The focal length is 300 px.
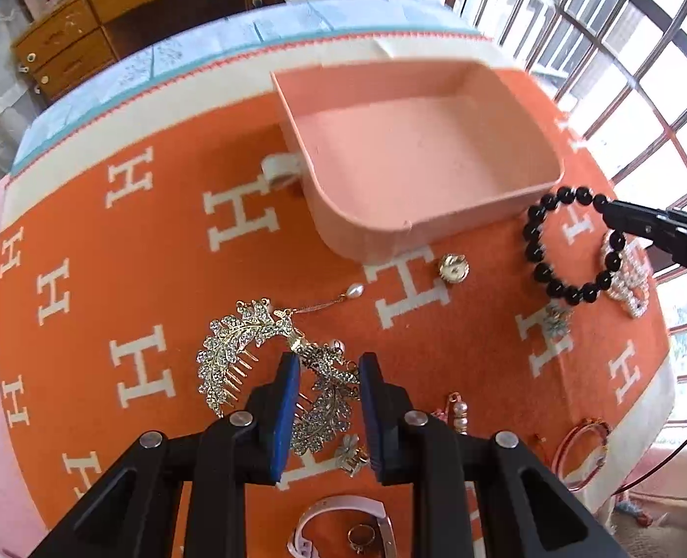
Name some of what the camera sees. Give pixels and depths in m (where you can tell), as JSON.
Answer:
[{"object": "pink watch", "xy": [338, 540]}, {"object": "orange blanket", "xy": [141, 244], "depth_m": 0.170}, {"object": "gold rhinestone hair comb", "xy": [235, 348], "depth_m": 0.153}, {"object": "red bangle", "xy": [580, 442]}, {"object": "bracelet", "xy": [538, 258]}, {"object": "gold brooch", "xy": [454, 267], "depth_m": 0.175}]

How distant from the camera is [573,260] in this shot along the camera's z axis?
190 millimetres

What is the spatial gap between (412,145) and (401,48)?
0.487 feet

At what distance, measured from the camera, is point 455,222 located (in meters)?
0.156

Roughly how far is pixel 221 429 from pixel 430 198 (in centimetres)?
17.9

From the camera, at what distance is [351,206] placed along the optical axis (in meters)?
0.184

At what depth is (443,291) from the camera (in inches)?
6.90

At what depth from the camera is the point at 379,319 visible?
16.8cm

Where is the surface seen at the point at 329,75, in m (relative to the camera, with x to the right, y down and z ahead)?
(-0.008, -0.138, 0.172)

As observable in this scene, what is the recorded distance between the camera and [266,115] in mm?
205

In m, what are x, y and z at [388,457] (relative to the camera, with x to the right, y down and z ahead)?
(0.012, 0.045, 0.066)

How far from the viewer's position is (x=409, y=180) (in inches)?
7.63

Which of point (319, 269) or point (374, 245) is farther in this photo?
point (319, 269)

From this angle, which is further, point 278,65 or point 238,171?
point 278,65

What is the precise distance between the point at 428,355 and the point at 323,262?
0.266ft

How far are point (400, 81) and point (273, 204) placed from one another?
13.7cm

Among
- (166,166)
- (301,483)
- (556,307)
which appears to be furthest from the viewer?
(166,166)

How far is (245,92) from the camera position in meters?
0.212
